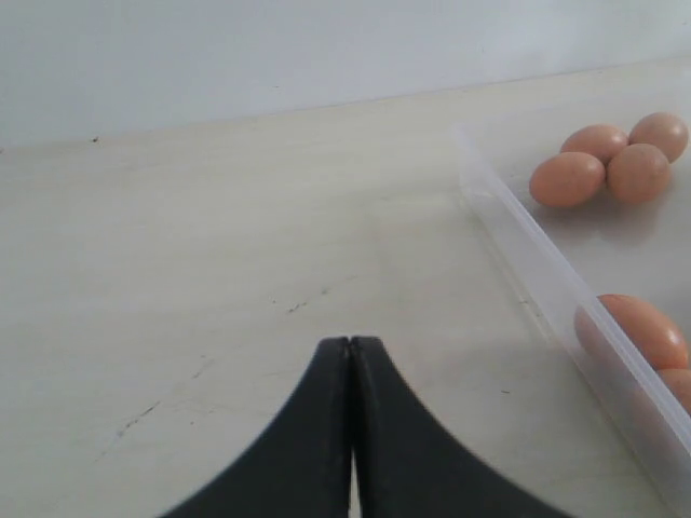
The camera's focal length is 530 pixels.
Pick the nearer of the spot at (x=25, y=359) and the spot at (x=41, y=437). Answer in a sentence.
Out of the spot at (x=25, y=359) and the spot at (x=41, y=437), closest to the camera is the spot at (x=41, y=437).
Between the box wall at pixel (x=540, y=291) and the spot at (x=567, y=408), which is further from where the shot was taken? Answer in a sentence.
In terms of distance to the camera, between the spot at (x=567, y=408) and the box wall at pixel (x=540, y=291) the larger belongs to the box wall at pixel (x=540, y=291).
camera to the spot at (x=188, y=271) distance pls
(in centimeters) Answer in a sentence.
Measured from the camera, the spot at (x=188, y=271) is 40.9 cm away.
As seen in the photo, which lies farther from the camera: the spot at (x=178, y=60) or the spot at (x=157, y=263)? Answer in a sentence.
Comparing the spot at (x=178, y=60) with the spot at (x=157, y=263), the object at greater depth is the spot at (x=178, y=60).
Report the depth value at the spot at (x=610, y=182). (in centimeters) Answer in a sentence.
Seen from the camera, the spot at (x=610, y=182) lies at a depth of 41.0 cm.
